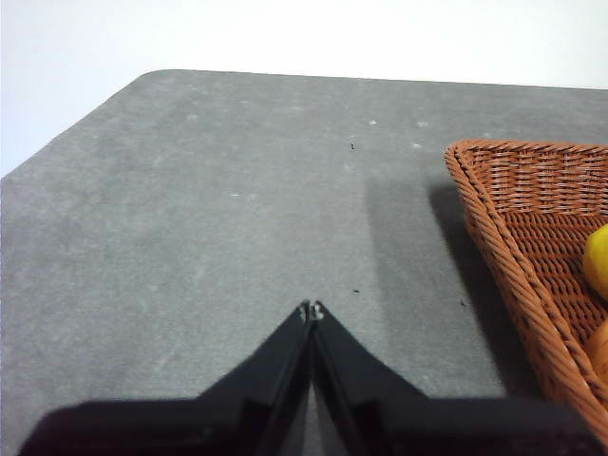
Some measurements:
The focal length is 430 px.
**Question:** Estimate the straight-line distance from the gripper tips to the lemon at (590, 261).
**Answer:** 24.0 cm.

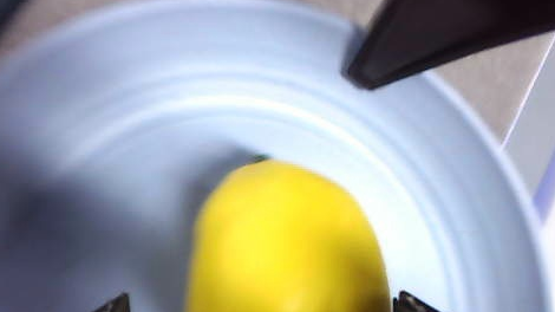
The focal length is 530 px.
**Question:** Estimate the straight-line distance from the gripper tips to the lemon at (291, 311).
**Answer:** 0.7 cm.

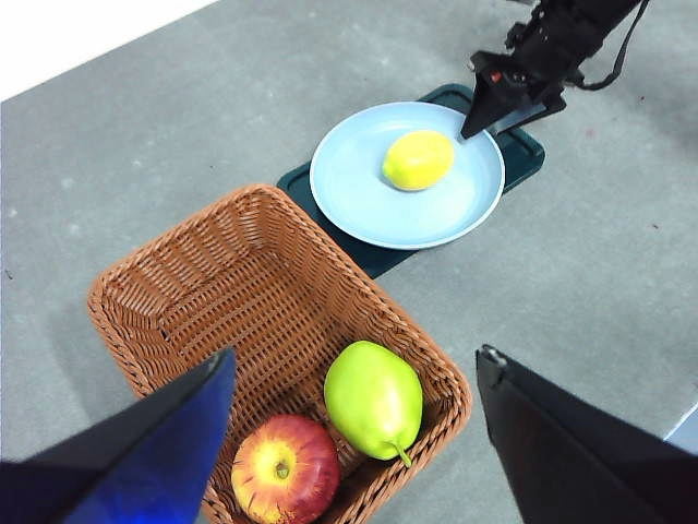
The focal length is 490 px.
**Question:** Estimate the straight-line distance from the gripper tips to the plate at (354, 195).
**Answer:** 41.4 cm.

